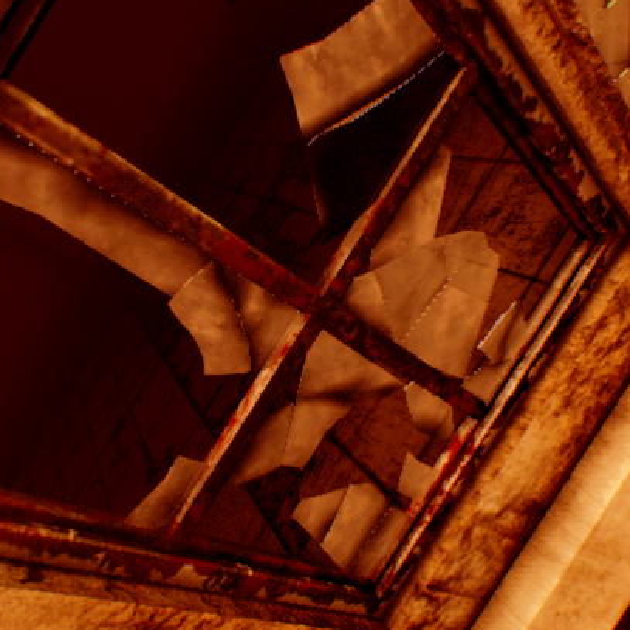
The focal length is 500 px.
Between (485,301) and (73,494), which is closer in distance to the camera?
(485,301)

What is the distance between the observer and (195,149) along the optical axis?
6.52m

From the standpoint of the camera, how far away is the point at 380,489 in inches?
88.2

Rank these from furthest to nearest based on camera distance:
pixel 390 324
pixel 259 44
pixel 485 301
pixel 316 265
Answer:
pixel 259 44 > pixel 316 265 > pixel 390 324 > pixel 485 301

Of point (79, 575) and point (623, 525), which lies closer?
point (79, 575)

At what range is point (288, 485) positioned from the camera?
2635 millimetres

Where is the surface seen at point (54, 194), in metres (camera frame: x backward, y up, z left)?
(-7.18, 1.82, 3.92)

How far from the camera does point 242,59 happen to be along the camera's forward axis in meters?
6.84

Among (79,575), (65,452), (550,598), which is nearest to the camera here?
(79,575)

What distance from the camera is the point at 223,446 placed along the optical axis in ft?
3.46

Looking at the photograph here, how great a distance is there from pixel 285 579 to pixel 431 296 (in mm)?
1626

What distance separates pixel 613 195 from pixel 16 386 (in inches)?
339

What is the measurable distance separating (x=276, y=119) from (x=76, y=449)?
3.89m

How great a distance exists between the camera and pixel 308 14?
5.70 m

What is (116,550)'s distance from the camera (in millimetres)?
967

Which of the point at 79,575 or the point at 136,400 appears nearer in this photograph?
the point at 79,575

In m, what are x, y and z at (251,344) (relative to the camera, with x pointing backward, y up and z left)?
(-3.48, -0.21, 0.46)

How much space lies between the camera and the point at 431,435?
2.18 metres

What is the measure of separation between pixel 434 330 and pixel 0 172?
6.97m

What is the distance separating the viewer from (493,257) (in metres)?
2.37

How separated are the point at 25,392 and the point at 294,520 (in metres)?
6.33

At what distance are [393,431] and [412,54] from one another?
283 centimetres

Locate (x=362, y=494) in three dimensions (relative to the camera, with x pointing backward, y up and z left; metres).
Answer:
(-2.29, -0.82, -0.21)
